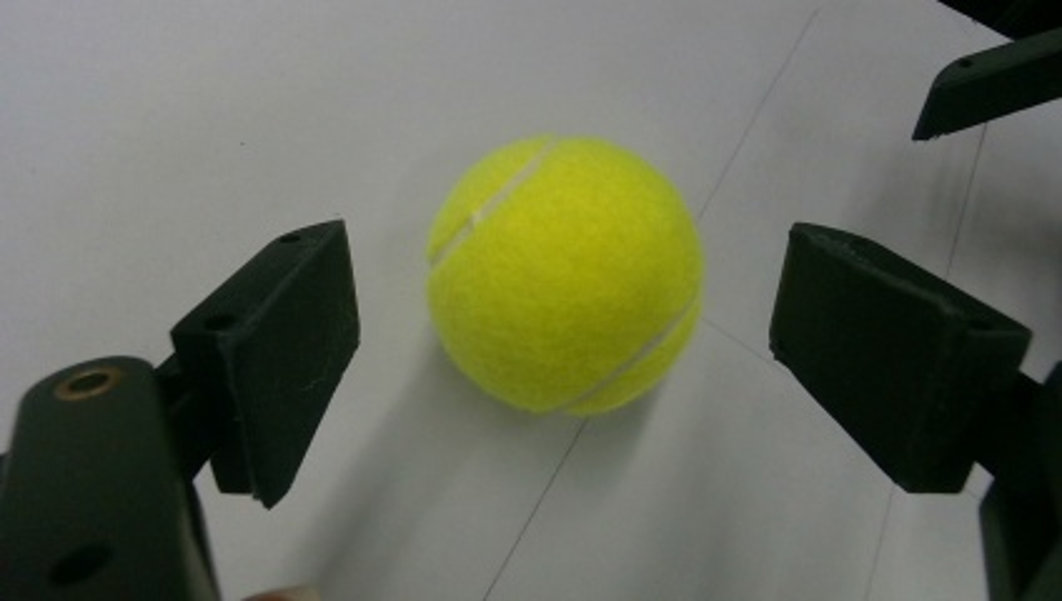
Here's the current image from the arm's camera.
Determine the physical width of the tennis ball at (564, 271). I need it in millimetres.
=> 60 mm.
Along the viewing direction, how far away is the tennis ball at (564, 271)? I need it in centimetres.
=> 10.4 cm.
